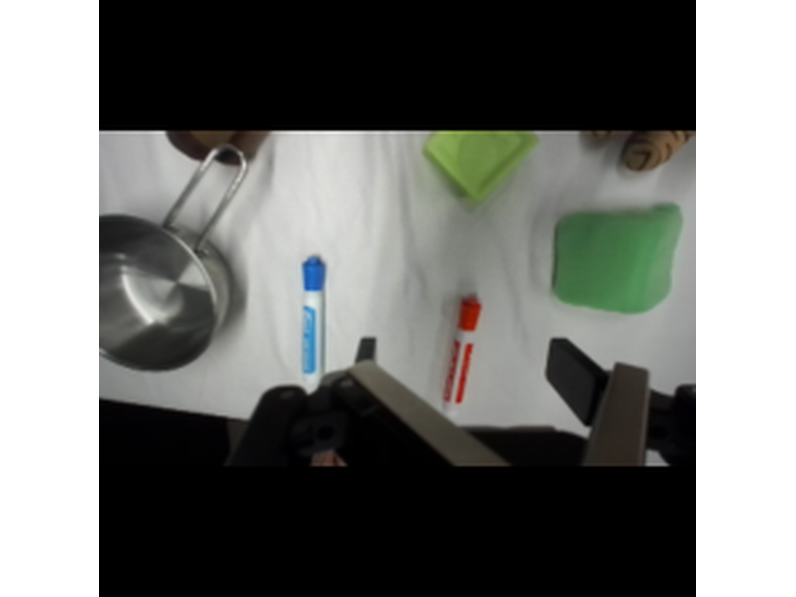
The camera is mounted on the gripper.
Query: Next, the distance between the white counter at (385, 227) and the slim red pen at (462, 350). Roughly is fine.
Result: The distance from the white counter at (385, 227) to the slim red pen at (462, 350) is 13 centimeters.
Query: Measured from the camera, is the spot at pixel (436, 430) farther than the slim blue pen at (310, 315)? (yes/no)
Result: no
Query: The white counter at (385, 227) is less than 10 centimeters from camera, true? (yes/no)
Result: no
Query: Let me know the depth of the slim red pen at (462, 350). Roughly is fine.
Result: The distance from the camera to the slim red pen at (462, 350) comes out to 31 centimeters.
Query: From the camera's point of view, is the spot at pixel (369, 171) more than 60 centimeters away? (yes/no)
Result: no
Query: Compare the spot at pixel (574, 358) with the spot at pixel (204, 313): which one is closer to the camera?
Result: Of the two, the spot at pixel (574, 358) and the spot at pixel (204, 313), the one nearest the camera is the spot at pixel (574, 358).
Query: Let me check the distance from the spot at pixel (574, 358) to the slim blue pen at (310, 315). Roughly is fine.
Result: The vector from the spot at pixel (574, 358) to the slim blue pen at (310, 315) has a length of 23 centimeters.
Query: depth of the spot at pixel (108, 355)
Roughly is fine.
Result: By my estimate, the spot at pixel (108, 355) is 28 centimeters from the camera.
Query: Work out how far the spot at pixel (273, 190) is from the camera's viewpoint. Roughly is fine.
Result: By my estimate, the spot at pixel (273, 190) is 27 centimeters from the camera.
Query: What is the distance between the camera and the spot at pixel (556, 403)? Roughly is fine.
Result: The distance from the camera to the spot at pixel (556, 403) comes out to 34 centimeters.
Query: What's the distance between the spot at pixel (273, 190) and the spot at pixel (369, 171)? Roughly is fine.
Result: The vector from the spot at pixel (273, 190) to the spot at pixel (369, 171) has a length of 8 centimeters.
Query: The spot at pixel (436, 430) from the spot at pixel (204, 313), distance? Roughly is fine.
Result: Going straight from the spot at pixel (436, 430) to the spot at pixel (204, 313) covers 30 centimeters.
